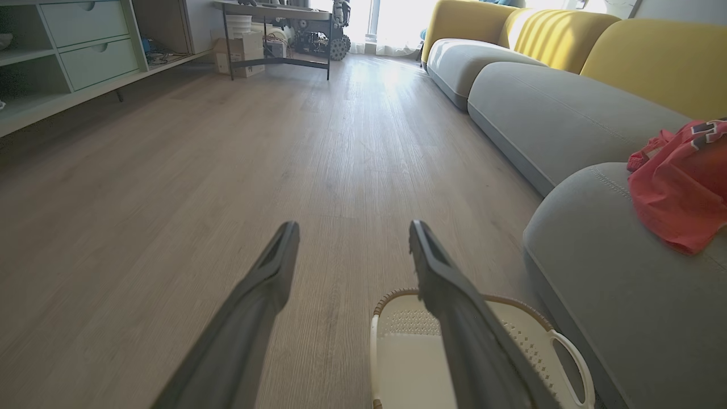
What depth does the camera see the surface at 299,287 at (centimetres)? 64
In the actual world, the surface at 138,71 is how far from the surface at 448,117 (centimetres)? 176
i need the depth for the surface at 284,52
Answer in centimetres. 266
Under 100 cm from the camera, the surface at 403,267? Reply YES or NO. YES
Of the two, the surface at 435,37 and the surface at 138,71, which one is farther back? surface at 435,37
